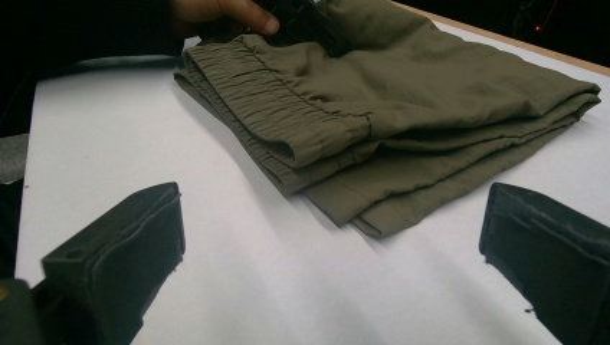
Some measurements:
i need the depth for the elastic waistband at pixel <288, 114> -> 8 in
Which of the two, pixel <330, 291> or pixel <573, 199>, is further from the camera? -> pixel <573, 199>
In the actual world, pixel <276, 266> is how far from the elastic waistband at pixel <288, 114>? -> 4 in
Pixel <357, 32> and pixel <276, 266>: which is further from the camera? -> pixel <357, 32>
